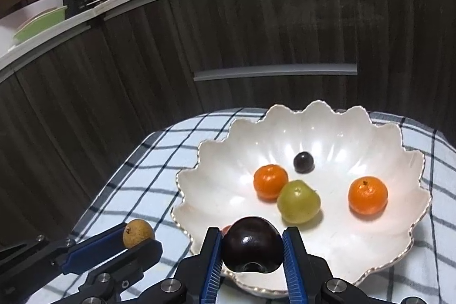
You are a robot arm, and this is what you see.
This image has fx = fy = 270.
Pushing the dark grape at [303, 162] leftward: does that bring it nearer the image centre?
A. no B. yes
B
If the brown rough-skinned fruit at [137, 233] and the dark grape at [303, 162] exchange spots in this image, where does the dark grape at [303, 162] sit relative to the brown rough-skinned fruit at [137, 233], left or right?
A. left B. right
A
Is it untrue that the dark glossy plum is not right of the brown rough-skinned fruit at [137, 233]?
A. no B. yes
B
Someone ordered these by distance from the lens, farthest first: the green fruit at [298, 201], then the dark glossy plum. Is that correct or wrong?
A. wrong B. correct
B
Scanning the photo from top to bottom, which of the brown rough-skinned fruit at [137, 233] or the dark grape at [303, 162] would you reach first?
A. the brown rough-skinned fruit B. the dark grape
B
